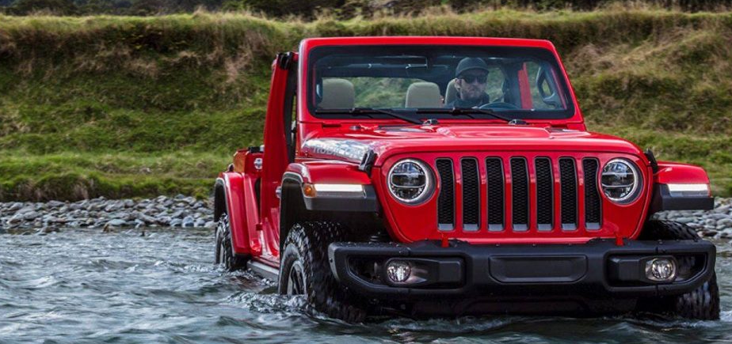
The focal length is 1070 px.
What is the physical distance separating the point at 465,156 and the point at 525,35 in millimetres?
24011

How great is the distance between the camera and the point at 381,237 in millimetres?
6197

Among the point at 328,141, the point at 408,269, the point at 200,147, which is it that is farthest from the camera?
the point at 200,147

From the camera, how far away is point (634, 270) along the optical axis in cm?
592

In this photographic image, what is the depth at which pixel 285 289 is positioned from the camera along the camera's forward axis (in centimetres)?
672

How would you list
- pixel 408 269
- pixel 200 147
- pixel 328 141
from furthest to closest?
1. pixel 200 147
2. pixel 328 141
3. pixel 408 269

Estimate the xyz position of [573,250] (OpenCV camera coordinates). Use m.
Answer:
(1.12, 0.42, 5.83)

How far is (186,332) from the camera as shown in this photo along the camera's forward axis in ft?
20.4

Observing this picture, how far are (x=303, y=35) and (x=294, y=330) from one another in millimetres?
24657

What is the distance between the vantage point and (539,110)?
25.0 feet

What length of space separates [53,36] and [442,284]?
84.7 feet

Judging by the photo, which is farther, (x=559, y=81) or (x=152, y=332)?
(x=559, y=81)

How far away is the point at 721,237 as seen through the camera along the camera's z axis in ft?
44.8

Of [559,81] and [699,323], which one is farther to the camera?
[559,81]

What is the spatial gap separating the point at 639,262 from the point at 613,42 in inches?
968

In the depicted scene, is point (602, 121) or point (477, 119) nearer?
point (477, 119)

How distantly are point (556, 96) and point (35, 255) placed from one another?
20.9 feet

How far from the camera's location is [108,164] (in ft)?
73.6

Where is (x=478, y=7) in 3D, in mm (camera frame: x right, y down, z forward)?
(3464, -5105, 33207)

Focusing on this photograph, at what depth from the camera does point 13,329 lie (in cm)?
633

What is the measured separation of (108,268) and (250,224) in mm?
2201

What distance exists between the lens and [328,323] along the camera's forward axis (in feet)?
20.2

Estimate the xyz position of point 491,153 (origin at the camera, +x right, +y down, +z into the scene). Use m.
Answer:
(0.69, -0.10, 5.95)
